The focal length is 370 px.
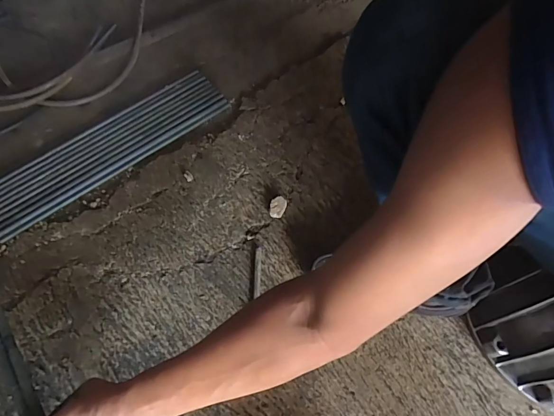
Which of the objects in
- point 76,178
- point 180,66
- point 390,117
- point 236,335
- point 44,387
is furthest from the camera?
point 180,66

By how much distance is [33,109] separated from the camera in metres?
0.801

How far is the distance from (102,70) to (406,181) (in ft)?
2.761

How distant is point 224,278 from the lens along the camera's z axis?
2.045 feet

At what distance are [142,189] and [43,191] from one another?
0.593 ft

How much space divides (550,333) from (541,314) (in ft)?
0.083

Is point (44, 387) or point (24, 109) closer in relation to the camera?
point (44, 387)

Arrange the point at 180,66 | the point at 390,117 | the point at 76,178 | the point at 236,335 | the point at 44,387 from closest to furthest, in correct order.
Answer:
the point at 390,117 → the point at 236,335 → the point at 44,387 → the point at 76,178 → the point at 180,66

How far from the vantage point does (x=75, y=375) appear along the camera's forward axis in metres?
0.552

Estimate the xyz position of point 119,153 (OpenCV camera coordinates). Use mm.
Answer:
(-316, -109, 747)

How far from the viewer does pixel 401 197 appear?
26.2 centimetres

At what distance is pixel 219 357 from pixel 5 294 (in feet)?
1.442

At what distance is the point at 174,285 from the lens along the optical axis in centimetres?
61.6

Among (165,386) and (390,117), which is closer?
(390,117)

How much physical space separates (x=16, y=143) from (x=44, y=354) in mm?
458

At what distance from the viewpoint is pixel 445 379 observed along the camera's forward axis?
0.565m

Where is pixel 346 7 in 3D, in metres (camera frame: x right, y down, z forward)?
(0.188, -0.541, 1.003)

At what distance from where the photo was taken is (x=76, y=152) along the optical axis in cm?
73.2

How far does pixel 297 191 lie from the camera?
27.99 inches

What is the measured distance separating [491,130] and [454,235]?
0.243ft

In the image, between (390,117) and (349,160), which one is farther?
(349,160)

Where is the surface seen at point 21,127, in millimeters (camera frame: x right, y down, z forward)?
(-545, -170, 791)

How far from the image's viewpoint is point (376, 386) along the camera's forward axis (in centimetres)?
55.7
